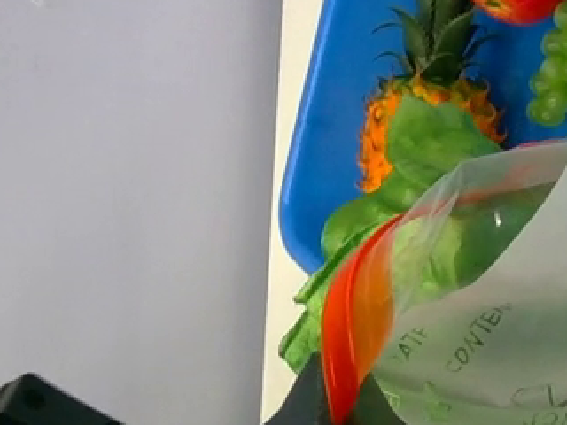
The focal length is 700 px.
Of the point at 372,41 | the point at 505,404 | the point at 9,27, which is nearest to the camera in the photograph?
the point at 505,404

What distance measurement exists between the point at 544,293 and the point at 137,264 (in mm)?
747

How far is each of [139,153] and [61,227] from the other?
12.7 centimetres

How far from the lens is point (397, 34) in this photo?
51.6 centimetres

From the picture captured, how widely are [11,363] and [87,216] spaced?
18.7 cm

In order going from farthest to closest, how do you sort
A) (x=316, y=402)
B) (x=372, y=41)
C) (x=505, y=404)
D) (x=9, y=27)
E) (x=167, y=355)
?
(x=167, y=355) → (x=9, y=27) → (x=372, y=41) → (x=505, y=404) → (x=316, y=402)

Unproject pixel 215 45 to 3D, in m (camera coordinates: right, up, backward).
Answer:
(-0.084, 0.208, -0.907)

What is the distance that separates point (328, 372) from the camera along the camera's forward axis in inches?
4.86

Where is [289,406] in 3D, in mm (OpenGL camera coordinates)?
(1, -31, -108)

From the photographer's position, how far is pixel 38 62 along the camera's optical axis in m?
0.819

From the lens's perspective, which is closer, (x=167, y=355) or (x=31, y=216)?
(x=31, y=216)

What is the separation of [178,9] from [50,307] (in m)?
0.389

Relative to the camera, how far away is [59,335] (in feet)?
2.691

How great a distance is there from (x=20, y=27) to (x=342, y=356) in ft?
2.577

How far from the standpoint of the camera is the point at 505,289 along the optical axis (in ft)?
0.510

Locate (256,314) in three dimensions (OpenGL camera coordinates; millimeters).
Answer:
(-36, -137, -924)

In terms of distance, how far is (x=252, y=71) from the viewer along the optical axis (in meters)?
0.928

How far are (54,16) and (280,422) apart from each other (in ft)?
2.657

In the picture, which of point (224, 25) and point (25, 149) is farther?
point (224, 25)

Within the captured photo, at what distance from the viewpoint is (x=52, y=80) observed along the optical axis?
825 millimetres

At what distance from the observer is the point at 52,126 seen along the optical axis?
823 millimetres

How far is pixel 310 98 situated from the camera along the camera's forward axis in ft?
1.721

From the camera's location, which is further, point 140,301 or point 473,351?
point 140,301
